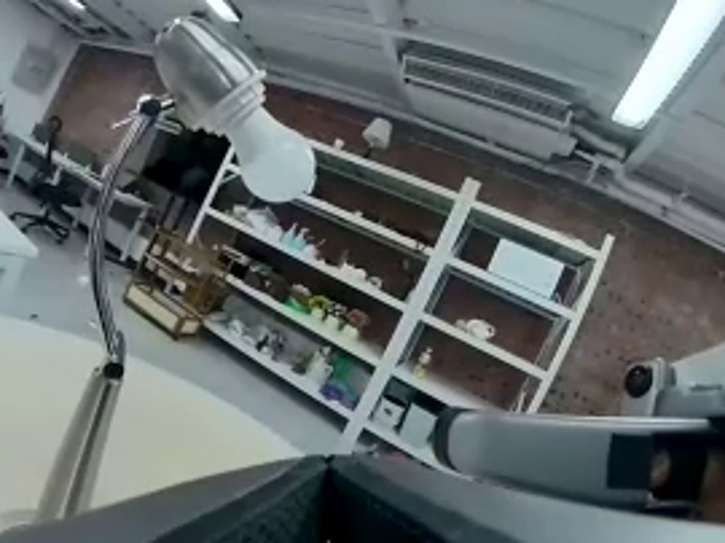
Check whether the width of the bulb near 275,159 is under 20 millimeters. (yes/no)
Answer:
no
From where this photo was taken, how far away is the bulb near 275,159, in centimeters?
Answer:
The depth is 24.9 centimeters.
